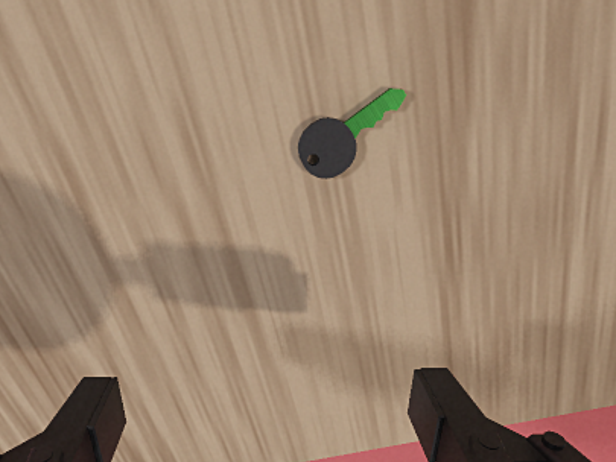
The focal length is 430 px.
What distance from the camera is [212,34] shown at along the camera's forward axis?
0.455 ft

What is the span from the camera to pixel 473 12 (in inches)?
5.66

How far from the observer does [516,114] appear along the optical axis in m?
0.155

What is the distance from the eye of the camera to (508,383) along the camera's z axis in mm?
196

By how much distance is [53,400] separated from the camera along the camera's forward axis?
180 millimetres

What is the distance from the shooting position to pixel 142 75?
14.1cm

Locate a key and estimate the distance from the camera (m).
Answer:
(342,136), 0.149 m

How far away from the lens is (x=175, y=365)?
179 millimetres

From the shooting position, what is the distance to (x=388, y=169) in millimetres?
158
